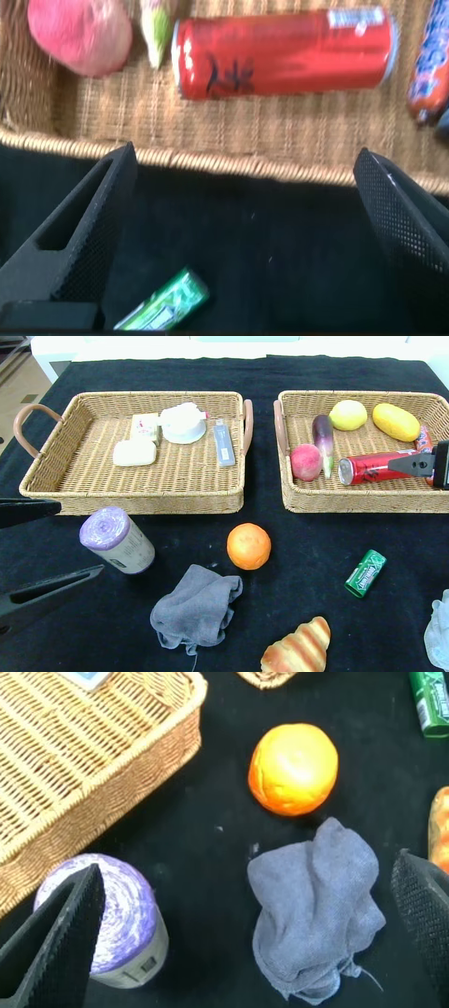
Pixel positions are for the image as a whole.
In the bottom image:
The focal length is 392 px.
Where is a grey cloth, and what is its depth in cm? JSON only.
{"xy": [314, 910], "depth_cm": 26.5}
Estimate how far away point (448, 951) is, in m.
0.09
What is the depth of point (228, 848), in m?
0.33
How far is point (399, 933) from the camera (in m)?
0.32
